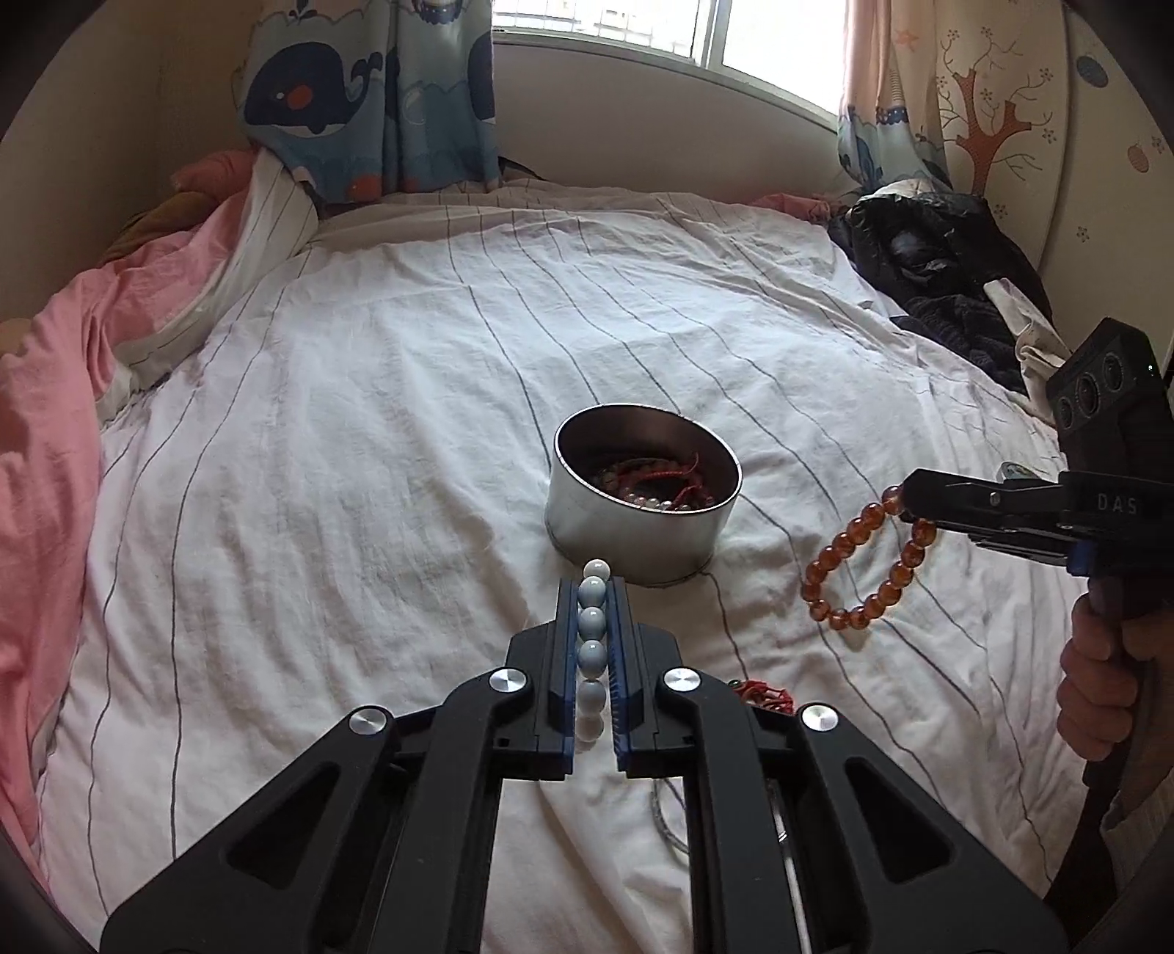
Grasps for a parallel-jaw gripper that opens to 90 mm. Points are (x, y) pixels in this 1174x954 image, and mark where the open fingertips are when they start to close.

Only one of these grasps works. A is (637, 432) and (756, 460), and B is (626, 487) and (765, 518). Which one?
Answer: B

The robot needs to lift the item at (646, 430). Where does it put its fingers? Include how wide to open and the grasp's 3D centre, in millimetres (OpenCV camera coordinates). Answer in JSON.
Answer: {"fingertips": [[649, 492], [743, 517]], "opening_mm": 53, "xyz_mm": [61, 14, 237]}

